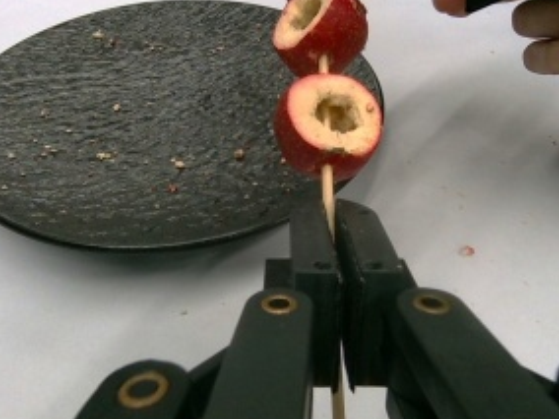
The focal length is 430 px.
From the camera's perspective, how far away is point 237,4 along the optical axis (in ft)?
0.930

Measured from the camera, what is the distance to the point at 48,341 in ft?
0.494

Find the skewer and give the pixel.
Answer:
[325, 187]

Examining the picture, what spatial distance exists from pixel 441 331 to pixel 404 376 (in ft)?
0.040

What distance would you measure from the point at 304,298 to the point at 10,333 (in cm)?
13.1

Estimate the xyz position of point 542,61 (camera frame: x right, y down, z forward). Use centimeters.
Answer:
(11.3, -6.3, 18.1)

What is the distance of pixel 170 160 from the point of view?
200mm

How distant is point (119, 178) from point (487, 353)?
168 mm

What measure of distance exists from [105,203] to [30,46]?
132 mm

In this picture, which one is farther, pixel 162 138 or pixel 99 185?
pixel 162 138

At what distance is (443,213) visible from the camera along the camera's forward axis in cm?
19.3

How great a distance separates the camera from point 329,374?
7.8 centimetres

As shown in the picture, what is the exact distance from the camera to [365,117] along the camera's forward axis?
9.5 cm

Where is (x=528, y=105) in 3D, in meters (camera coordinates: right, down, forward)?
(0.149, -0.062, 0.252)

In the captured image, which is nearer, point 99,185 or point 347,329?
point 347,329

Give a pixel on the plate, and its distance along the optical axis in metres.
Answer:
[65,124], 0.213 metres

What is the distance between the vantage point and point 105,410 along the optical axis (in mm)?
54

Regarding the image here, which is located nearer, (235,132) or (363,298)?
(363,298)

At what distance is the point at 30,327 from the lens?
15.4cm
